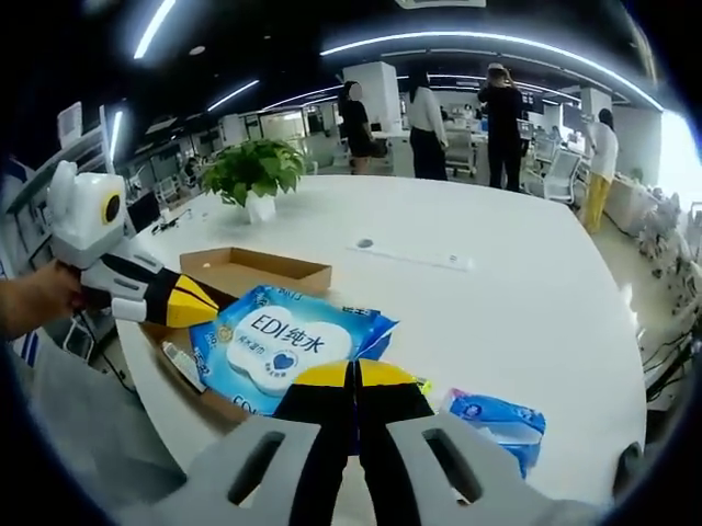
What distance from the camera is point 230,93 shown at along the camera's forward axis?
4.062 m

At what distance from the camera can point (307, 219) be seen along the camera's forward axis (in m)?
0.738

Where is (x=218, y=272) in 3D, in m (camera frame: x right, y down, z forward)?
(-0.285, 0.028, 0.438)

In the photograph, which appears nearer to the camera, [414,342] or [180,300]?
[180,300]

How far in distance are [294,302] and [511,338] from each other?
0.323 m

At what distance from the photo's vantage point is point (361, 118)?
2.401 metres

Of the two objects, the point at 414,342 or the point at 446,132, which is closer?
the point at 414,342

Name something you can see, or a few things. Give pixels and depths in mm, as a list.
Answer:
- box [255,269]: 498 mm
- potted plant [252,170]: 650 mm

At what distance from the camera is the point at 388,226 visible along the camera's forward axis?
0.627m

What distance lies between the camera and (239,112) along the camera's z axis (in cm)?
488.9

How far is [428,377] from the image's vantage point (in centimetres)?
26.6

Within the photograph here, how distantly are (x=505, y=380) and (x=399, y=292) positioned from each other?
242mm

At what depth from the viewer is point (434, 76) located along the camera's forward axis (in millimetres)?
4362

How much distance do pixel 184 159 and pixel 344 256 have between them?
263.85 inches

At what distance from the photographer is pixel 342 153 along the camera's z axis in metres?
3.424

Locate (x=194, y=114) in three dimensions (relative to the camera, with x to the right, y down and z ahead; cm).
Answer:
(-428.2, -395.7, 427.4)

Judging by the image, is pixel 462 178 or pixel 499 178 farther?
pixel 462 178

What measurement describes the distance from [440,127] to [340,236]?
164.7 cm
